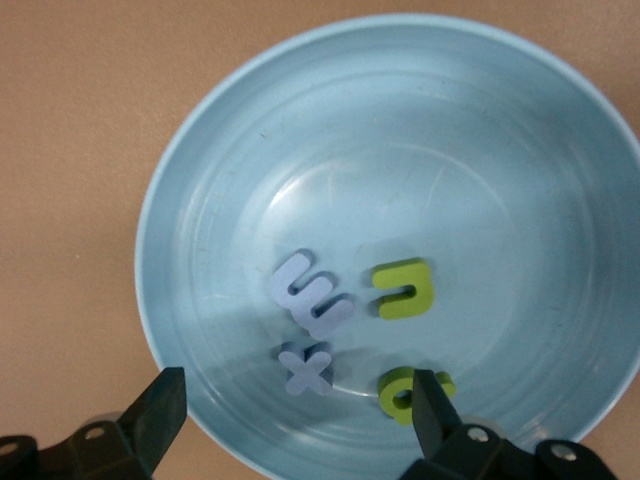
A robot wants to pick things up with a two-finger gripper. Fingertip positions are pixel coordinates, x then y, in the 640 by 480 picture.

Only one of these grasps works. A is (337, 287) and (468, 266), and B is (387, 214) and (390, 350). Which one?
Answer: B

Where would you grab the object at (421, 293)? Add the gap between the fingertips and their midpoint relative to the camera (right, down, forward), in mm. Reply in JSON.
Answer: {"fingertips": [[385, 238], [422, 329]], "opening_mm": 45, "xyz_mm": [35, 18, 168]}

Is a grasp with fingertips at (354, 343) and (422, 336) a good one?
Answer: No

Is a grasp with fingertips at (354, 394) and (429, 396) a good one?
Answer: Yes

